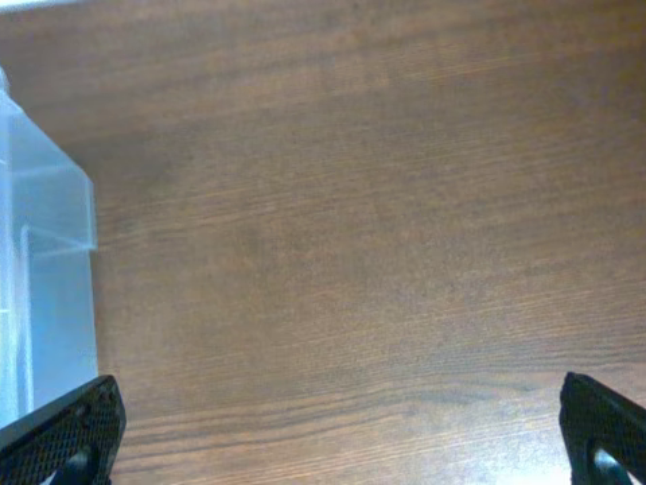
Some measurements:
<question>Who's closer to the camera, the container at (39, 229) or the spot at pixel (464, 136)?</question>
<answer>the container at (39, 229)</answer>
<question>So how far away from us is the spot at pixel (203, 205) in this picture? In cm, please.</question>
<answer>36.9 cm</answer>
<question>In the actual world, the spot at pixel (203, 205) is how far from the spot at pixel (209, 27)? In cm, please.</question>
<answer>17.4 cm</answer>
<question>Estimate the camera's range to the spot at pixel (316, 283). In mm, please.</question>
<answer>355 mm</answer>
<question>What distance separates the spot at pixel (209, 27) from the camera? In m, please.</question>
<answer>0.408 m</answer>
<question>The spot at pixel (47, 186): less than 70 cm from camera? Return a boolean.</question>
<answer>true</answer>
